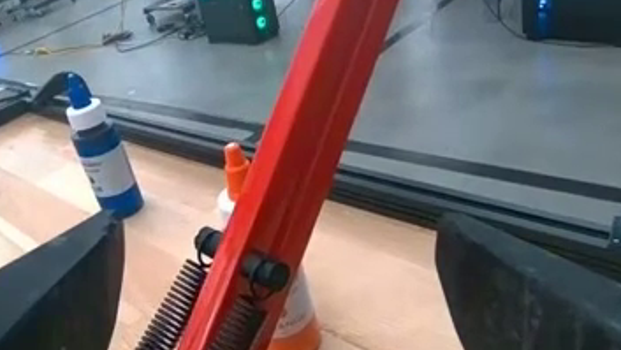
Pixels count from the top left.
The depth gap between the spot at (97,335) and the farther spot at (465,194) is 0.276 metres.
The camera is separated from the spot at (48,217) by 0.471 metres.
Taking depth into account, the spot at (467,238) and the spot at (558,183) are 1.886 metres apart.
